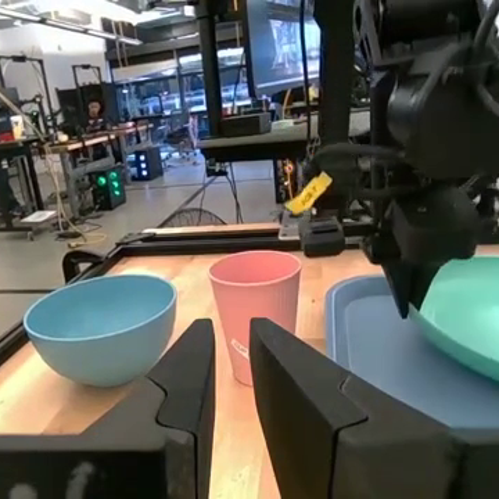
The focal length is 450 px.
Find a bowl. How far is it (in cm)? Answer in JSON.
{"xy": [100, 338], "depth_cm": 39.5}
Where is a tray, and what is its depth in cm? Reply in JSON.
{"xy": [380, 347], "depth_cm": 44.9}
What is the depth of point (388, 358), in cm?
42.9
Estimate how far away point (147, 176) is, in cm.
557.6
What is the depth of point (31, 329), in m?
0.444
